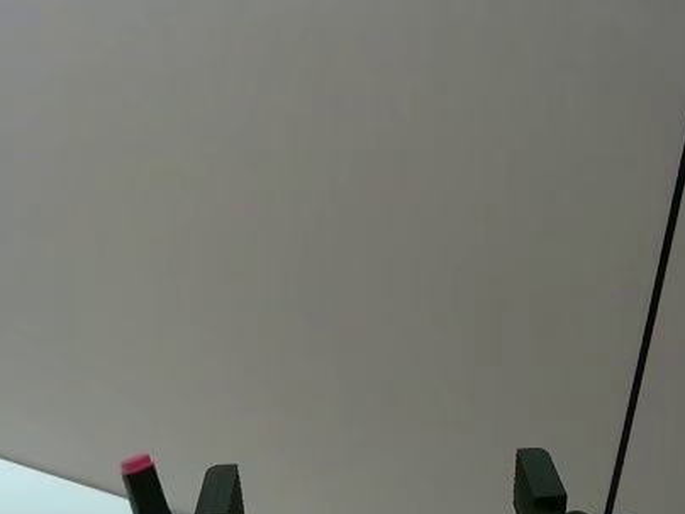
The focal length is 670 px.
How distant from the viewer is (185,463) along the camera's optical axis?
0.480m

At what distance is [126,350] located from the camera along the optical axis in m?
0.478

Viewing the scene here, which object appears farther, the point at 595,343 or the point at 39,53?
the point at 39,53

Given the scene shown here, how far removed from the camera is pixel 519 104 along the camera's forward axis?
344mm

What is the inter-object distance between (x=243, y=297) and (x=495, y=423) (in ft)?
0.577

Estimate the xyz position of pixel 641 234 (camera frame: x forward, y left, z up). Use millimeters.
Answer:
(335, -152, 11)

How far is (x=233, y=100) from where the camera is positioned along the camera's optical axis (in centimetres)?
40.5

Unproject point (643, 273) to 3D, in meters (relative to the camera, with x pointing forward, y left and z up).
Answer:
(0.338, -0.155, -0.009)

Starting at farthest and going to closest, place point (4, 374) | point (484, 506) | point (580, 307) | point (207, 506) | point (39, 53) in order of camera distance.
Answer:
point (4, 374) > point (39, 53) > point (484, 506) > point (580, 307) > point (207, 506)

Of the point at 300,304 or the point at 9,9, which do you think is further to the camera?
the point at 9,9

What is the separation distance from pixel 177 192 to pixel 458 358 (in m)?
0.207

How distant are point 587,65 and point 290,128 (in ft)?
0.544

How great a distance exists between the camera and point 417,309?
1.276 ft

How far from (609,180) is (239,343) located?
0.248m

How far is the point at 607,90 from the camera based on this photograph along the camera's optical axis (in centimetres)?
32.7

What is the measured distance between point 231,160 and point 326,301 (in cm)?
10.4

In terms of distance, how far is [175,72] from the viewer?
0.416m

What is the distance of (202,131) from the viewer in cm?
41.8

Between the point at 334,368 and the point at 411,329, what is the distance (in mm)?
58

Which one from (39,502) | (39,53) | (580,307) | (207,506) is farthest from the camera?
(39,502)

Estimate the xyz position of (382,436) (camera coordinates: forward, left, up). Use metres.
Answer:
(0.416, -0.025, -0.113)

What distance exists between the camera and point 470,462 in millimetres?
396
